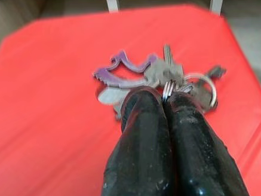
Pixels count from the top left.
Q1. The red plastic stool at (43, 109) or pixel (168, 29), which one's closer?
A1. Should be the red plastic stool at (43, 109).

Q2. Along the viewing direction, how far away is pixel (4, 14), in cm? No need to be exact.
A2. The camera is 85 cm from pixel (4, 14).

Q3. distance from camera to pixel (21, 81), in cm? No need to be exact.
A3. Roughly 24 cm from the viewpoint.

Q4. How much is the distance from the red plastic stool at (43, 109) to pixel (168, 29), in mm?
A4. Best guess: 152 mm.

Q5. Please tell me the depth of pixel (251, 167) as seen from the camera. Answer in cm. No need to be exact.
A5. 16 cm from the camera.

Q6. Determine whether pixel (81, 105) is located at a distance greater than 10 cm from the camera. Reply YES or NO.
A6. YES

